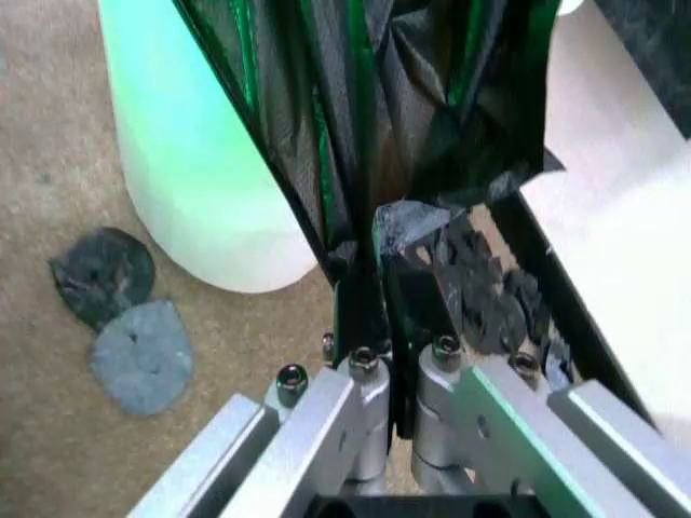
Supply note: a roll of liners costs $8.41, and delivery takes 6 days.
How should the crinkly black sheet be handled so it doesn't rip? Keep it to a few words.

Hold it gently, without tugging.

Which sits in front relative to the camera, the surface at x=27, y=319 or the spot located at x=183, y=163?

The spot located at x=183, y=163

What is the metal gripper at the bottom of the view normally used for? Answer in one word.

Grasping

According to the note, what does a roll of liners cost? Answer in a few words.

$8.41 per roll

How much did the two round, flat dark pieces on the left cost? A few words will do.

Can't tell from the photo.

what is distance between the spot located at x=183, y=163 and the surface at x=564, y=307
A rough figure will do.

52cm

